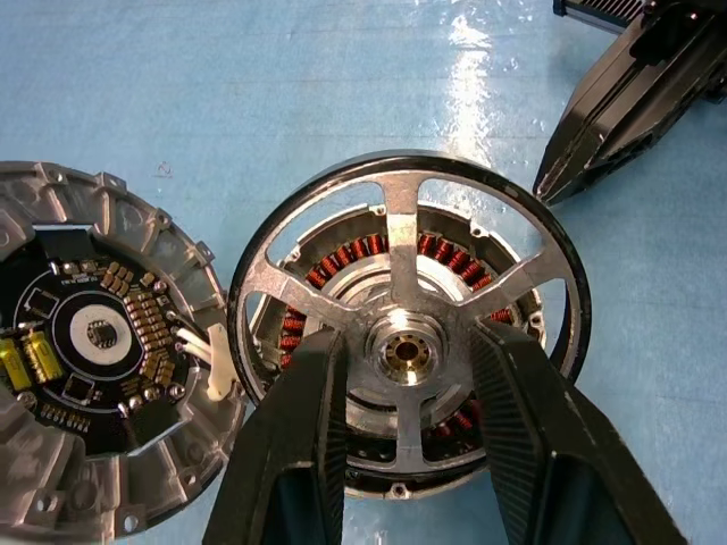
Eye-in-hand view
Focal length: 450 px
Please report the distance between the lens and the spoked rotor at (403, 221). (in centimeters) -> 9.3 centimeters
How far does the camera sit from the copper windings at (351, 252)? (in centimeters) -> 14.6 centimeters
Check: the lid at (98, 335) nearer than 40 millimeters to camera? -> No
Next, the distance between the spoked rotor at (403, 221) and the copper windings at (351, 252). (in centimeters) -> 5.5 centimeters
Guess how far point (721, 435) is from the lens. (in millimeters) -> 148 millimeters
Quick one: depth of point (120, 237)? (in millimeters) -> 124 millimeters
